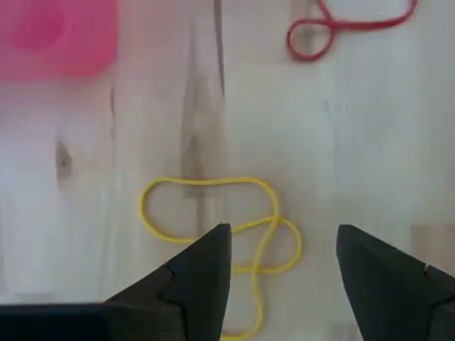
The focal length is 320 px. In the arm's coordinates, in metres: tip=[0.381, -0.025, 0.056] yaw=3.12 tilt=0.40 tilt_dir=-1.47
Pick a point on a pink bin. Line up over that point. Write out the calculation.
Pink bin: pixel (7, 40)
Going straight down, the gripper lands at: (282, 226)
Offset right in the image ≈ -0.143 m
Offset up in the image ≈ 0.097 m
Image right, in the arm's axes = (cos(yaw), sin(yaw)) = (cos(3.12), sin(3.12)) = (-1.000, 0.022)
Image up, in the arm's axes = (-sin(yaw), cos(yaw)) = (-0.022, -1.000)
Move = offset right * image right + offset up * image up = -0.143 * (-1.000, 0.022) + 0.097 * (-0.022, -1.000) = (0.141, -0.100) m
New position = tip + move = (0.381, -0.025) + (0.141, -0.100) = (0.522, -0.125) m
Distance to move = sqrt(0.141^2 + (-0.100)^2) = 0.173 m
Lined up already (within 0.02 m)? 0.173 >= 0.02, so no
